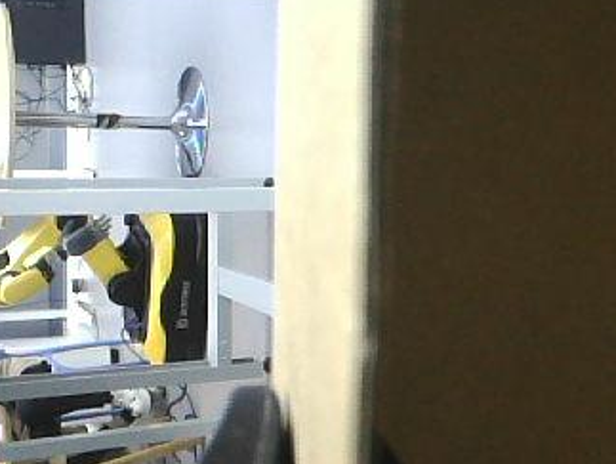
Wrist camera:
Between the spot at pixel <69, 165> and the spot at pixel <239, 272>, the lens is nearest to the spot at pixel <239, 272>.
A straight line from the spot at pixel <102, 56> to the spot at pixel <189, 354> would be 2.00 m long.
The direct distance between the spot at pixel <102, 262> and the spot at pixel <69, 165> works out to 1.57 m.
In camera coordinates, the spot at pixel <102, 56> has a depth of 4.42 m.
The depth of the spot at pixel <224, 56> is 3.02 m.
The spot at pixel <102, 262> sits 3.14 m from the camera.
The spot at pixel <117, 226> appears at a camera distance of 3.28 m.
